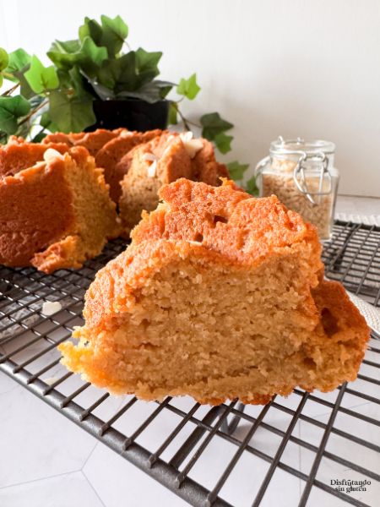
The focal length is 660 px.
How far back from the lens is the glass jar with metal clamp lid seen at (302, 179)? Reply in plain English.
519 mm or so.
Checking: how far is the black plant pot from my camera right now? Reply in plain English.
About 654 mm.
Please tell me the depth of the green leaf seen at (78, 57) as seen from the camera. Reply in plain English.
Somewhere near 638 mm.
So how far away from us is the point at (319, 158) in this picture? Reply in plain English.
That's 521 mm.
